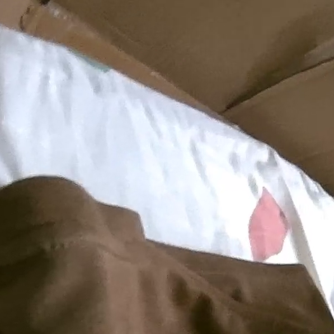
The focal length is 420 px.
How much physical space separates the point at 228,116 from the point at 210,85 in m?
0.045

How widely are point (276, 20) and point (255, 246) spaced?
217 mm

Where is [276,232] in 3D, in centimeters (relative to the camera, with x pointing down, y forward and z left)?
(6.3, 39.7, -11.1)

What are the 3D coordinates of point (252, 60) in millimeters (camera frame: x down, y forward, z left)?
(-113, 407, -89)

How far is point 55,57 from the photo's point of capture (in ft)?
0.912

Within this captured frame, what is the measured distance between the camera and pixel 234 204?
366mm

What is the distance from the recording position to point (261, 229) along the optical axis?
1.247 feet

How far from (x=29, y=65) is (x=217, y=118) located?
0.243 m

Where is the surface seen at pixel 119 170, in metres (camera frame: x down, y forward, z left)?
(0.002, 0.283, 0.033)

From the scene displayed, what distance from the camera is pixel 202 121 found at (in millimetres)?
390

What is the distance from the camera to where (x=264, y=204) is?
402 mm

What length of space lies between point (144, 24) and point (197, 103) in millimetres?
110

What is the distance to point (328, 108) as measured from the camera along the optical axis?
0.411 m

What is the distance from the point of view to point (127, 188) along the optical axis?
280 millimetres

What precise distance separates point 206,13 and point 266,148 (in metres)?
0.163

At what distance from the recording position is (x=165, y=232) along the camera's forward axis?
0.947 feet

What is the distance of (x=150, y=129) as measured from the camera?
32.8cm

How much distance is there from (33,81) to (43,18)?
0.327 feet
